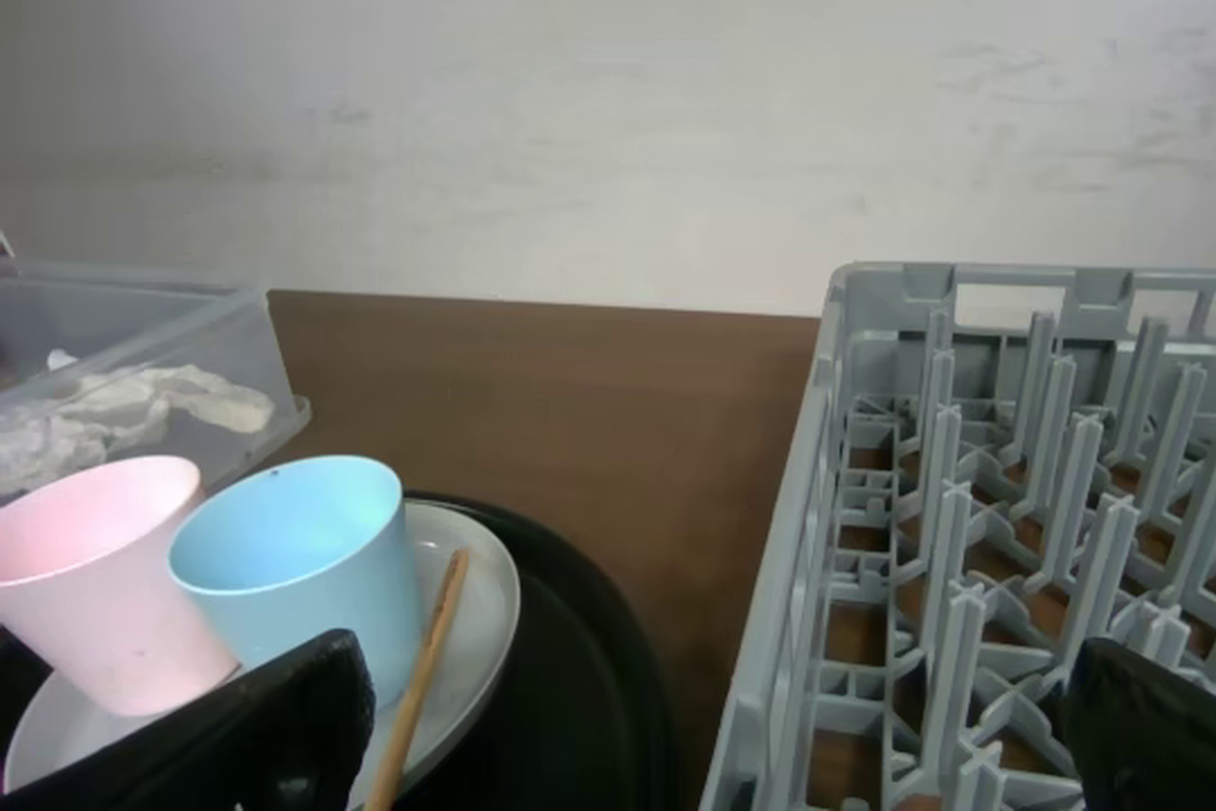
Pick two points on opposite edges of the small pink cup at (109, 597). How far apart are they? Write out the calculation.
Physical size: about 9.9 cm
Endpoints: (85, 470), (132, 714)
Size in the image = sqrt((132 - 85)^2 + (714 - 470)^2) = 248 px
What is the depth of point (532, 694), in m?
0.294
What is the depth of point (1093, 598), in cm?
26.7
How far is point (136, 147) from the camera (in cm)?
72.8
